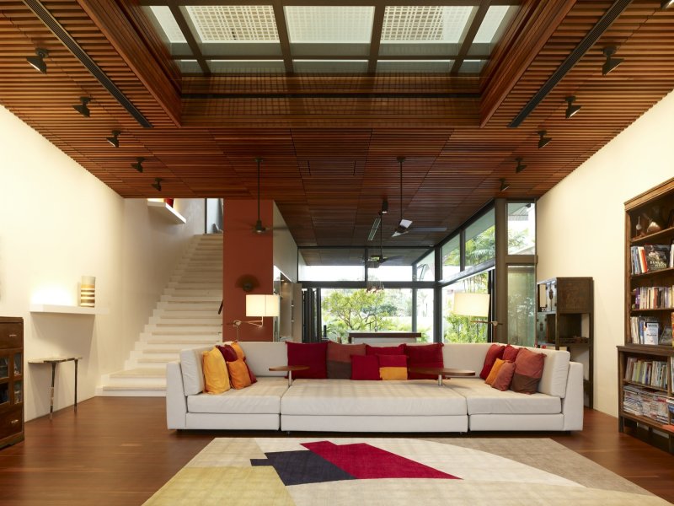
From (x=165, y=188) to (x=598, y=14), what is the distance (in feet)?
21.5

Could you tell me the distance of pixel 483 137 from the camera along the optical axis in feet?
21.4

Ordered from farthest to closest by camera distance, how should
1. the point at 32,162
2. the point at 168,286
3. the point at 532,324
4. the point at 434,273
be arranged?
the point at 434,273 → the point at 168,286 → the point at 532,324 → the point at 32,162

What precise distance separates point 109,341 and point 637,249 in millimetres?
7258

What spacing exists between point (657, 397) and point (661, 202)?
1.85 meters

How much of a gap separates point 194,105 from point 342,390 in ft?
10.8

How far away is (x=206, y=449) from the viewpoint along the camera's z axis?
500 centimetres

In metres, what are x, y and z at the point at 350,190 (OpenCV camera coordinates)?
(0.21, -0.94, 8.99)

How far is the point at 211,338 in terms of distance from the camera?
34.2ft

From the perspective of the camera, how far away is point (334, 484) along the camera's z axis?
4.03m

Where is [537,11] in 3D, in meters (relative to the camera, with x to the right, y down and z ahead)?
(1.46, -1.76, 4.36)

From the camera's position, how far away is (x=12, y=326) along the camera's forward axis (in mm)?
5395

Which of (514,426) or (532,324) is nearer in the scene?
(514,426)

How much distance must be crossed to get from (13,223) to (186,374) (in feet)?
8.03

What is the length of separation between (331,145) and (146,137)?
2.04 m

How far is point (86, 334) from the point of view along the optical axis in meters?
8.12

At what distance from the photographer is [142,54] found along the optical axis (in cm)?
499

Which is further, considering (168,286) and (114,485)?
(168,286)

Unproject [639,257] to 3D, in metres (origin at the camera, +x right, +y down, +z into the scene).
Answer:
(2.87, 0.04, 5.67)

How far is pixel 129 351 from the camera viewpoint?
389 inches

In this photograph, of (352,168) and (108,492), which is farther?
(352,168)

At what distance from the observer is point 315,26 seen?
5.09 metres

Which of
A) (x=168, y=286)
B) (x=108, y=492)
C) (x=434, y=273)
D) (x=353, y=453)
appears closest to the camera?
(x=108, y=492)
